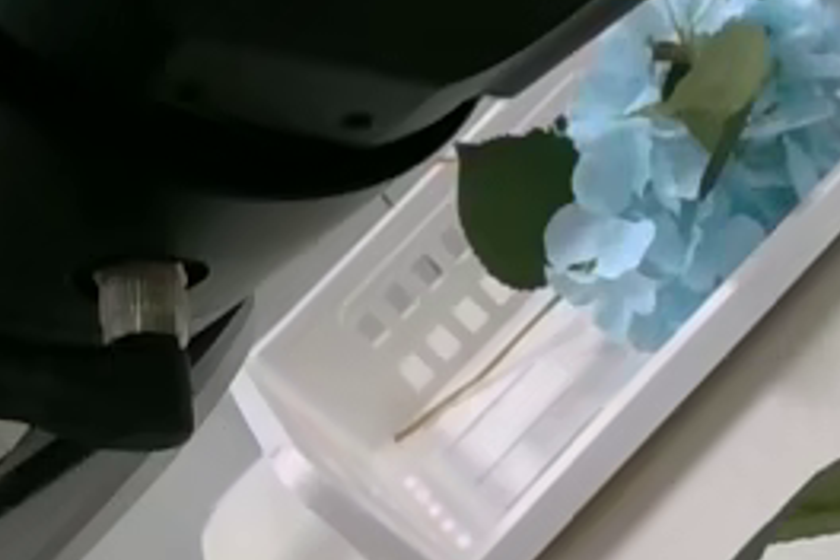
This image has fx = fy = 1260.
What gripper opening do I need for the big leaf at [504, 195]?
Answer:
~50mm
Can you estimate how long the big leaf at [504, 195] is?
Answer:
~78mm
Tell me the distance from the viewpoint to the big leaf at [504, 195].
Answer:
~630mm
